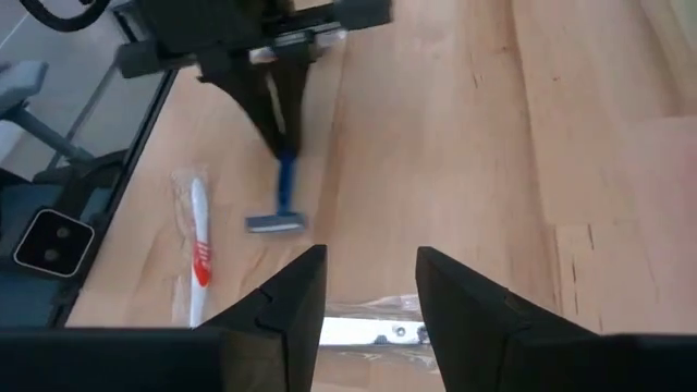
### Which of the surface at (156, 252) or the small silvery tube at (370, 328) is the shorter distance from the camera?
small silvery tube at (370, 328)

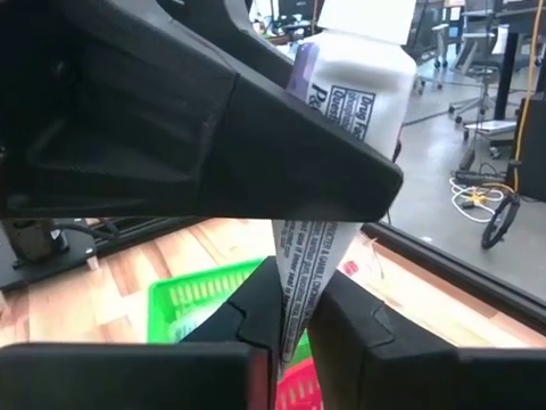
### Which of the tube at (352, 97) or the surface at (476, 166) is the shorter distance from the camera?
tube at (352, 97)

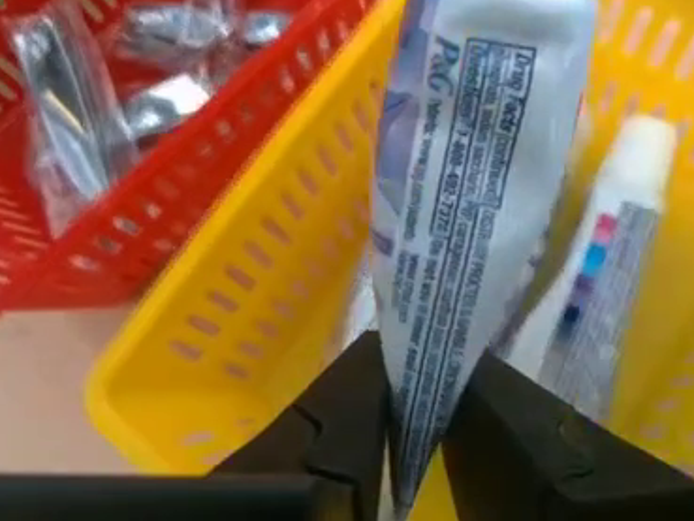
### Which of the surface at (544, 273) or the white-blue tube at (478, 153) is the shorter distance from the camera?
white-blue tube at (478, 153)

